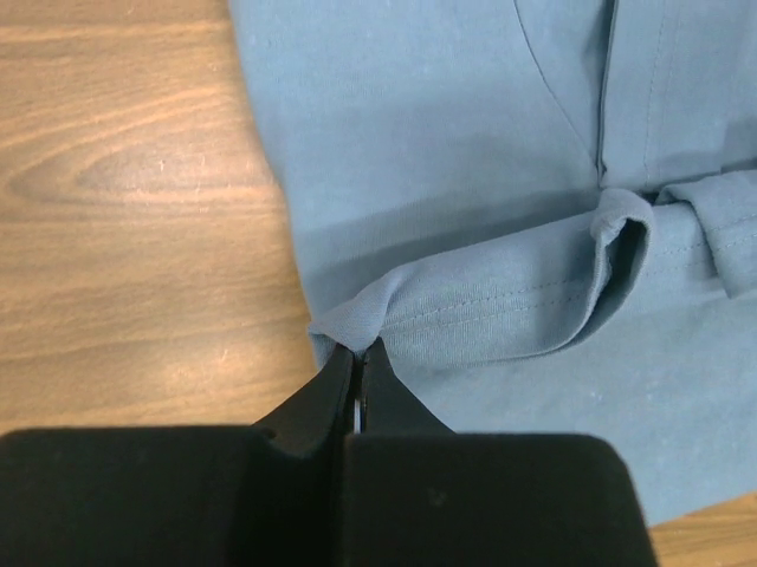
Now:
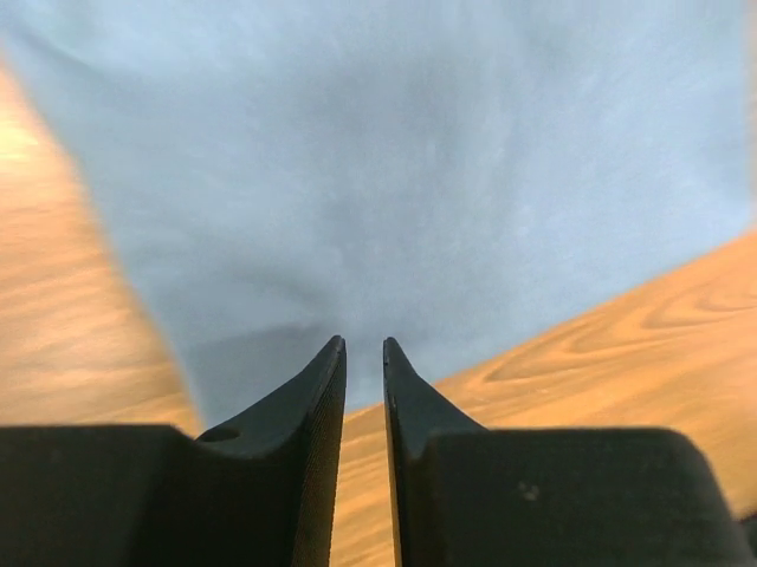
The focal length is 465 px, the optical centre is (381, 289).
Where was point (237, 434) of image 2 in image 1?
on the gripper
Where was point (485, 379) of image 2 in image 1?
hidden
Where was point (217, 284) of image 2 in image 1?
hidden
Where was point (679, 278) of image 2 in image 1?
out of view
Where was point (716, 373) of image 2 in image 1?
out of view
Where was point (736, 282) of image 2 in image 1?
out of view
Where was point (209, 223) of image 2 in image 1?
hidden
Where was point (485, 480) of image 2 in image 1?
on the gripper
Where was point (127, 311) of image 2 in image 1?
hidden
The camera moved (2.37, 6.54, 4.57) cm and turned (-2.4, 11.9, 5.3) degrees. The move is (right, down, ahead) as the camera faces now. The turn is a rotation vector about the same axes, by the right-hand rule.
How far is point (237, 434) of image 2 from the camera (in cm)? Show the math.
Match in image 1: it moves with the camera, so can't triangulate
Depth by eye ≈ 7.4 cm
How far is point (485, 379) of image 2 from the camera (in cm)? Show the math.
Match in image 1: hidden, so can't triangulate
Depth by eye ≈ 22.1 cm
